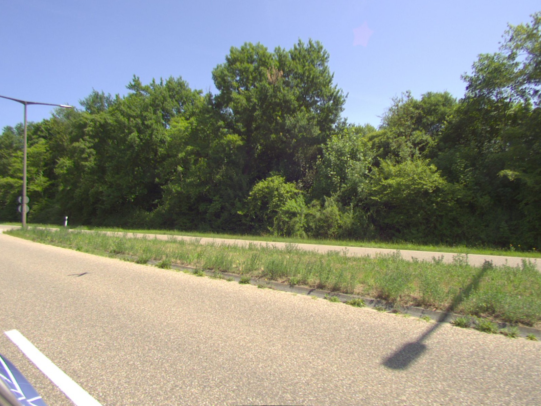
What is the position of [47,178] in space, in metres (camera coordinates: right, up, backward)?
(-36.51, 3.93, -55.80)

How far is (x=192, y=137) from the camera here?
29.8 meters

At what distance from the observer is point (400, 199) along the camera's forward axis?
18421 millimetres

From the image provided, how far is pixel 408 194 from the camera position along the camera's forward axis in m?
18.5

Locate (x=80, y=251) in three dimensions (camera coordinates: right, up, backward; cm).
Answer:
(-698, -173, -1252)

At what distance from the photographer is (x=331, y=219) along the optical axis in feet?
70.5

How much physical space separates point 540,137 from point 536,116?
1.12 meters

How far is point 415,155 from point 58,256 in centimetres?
1922

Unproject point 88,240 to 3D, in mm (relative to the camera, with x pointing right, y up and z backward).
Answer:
(-8237, -1628, -15371)

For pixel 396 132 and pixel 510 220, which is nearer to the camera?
pixel 510 220

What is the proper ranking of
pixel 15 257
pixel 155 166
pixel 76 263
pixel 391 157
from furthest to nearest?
pixel 155 166 → pixel 391 157 → pixel 15 257 → pixel 76 263

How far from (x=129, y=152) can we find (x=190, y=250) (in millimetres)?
26954

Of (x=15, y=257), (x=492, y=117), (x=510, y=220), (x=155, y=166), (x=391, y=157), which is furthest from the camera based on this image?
(x=155, y=166)

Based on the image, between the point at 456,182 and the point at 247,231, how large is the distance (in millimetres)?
14423

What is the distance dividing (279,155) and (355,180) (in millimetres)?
10910

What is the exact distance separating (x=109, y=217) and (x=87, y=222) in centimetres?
495

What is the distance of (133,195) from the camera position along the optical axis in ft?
129

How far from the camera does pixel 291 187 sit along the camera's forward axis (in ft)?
81.9

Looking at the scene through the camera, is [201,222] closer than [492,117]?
No

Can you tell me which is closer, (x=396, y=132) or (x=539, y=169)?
(x=539, y=169)

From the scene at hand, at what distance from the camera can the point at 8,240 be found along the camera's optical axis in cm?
1866

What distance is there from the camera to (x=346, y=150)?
23.2m

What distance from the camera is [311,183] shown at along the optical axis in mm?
26368
